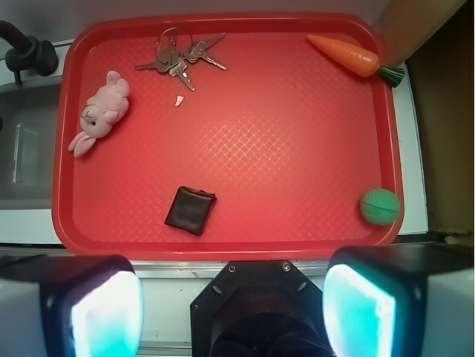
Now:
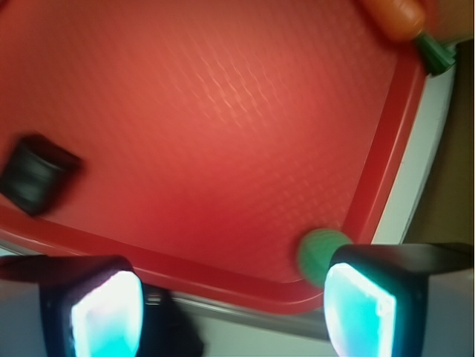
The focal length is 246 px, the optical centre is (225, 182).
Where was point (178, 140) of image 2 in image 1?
[266, 168]
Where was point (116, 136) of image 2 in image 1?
[230, 176]
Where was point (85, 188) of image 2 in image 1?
[219, 212]
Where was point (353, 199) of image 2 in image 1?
[381, 171]
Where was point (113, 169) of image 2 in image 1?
[233, 196]
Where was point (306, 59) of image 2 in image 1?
[321, 104]
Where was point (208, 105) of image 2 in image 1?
[276, 144]
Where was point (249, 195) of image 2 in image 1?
[317, 187]
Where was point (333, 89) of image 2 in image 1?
[342, 114]
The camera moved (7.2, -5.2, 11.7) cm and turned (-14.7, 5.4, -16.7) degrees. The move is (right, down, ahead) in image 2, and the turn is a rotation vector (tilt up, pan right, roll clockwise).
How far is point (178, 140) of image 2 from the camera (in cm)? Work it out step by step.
Same point in image 1: (266, 168)
Lens distortion: small
Without the rotation = (266, 168) rotated by (14.7, -5.4, 16.7) degrees = (256, 113)
Parallax in x = 256 - 178 = 78 px
Pixels from centre = 256 - 225 = 31 px
Depth = (focal length * move right - pixels from centre * move ahead) / parallax = (246 * 7.2 - 31 * 11.7) / 78 = (1771.2 - 362.7) / 78 = 1408.5 / 78 = 18.1 cm
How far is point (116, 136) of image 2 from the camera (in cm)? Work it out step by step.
Same point in image 1: (230, 176)
Lens distortion: small
Without the rotation = (230, 176) rotated by (14.7, -5.4, 16.7) degrees = (218, 110)
Parallax in x = 218 - 116 = 102 px
Pixels from centre = 218 - 225 = -7 px
Depth = (focal length * move right - pixels from centre * move ahead) / parallax = (246 * 7.2 - (-7) * 11.7) / 102 = (1771.2 - (-81.9)) / 102 = 1853.1 / 102 = 18.2 cm
